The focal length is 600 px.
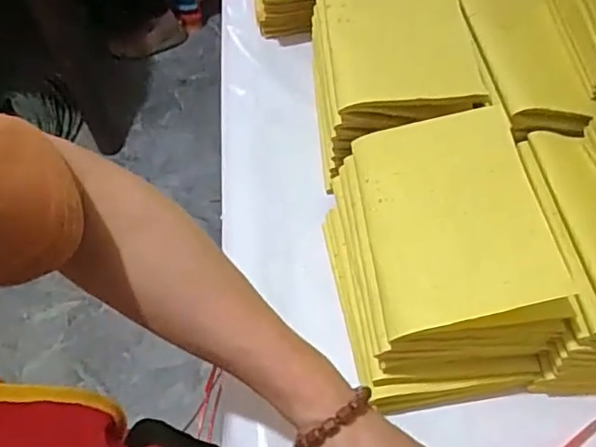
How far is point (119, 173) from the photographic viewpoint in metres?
0.34

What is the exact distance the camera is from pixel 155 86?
1.99 metres

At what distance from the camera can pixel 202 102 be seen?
1.82 m

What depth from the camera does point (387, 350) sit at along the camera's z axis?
1.225 ft

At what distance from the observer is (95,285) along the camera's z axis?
1.094 feet

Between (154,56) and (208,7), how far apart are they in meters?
0.24

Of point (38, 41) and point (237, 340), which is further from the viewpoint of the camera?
point (38, 41)

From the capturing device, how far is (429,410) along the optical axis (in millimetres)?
429

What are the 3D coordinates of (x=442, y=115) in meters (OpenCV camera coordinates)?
(0.106, -0.080, 0.444)

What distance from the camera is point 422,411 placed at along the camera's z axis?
42.9cm

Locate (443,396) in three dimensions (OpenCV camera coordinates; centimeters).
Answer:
(10.1, 12.1, 42.1)

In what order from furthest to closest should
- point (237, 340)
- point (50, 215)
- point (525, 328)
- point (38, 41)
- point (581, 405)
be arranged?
point (38, 41) → point (581, 405) → point (525, 328) → point (237, 340) → point (50, 215)

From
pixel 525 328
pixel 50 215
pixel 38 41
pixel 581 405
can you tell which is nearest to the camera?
pixel 50 215

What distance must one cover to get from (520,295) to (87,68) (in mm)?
1873

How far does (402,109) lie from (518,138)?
92 millimetres

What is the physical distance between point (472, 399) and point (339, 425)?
6.12 inches

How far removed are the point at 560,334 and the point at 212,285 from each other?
8.74 inches

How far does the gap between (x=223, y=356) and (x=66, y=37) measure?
182.6 centimetres

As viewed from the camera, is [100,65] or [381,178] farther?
[100,65]

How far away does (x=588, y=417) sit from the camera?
41.3 cm

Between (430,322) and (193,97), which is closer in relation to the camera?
(430,322)

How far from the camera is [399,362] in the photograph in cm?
39.1

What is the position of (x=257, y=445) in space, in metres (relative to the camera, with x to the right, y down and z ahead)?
(-0.028, 0.157, 0.425)
